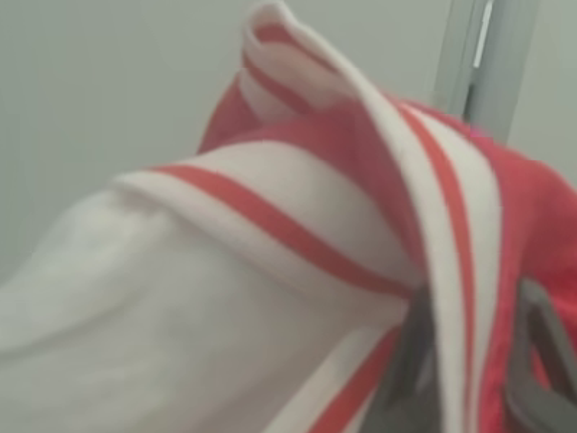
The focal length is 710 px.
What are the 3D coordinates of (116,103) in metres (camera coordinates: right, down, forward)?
(-0.115, -0.079, 0.548)

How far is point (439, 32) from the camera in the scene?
0.564 m

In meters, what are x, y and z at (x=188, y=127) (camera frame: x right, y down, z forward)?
(-0.069, -0.064, 0.556)

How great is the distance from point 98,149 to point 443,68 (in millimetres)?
262

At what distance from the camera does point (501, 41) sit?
57.5 cm

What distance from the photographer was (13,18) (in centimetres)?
53.2

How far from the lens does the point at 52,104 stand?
54.5cm

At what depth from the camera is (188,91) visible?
0.552 m

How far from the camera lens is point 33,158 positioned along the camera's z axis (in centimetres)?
55.0

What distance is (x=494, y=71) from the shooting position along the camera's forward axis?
22.82 inches

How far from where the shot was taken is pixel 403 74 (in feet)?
1.854

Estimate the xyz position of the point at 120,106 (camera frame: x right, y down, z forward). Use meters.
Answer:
(-0.112, -0.077, 0.549)

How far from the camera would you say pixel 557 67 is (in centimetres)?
58.0
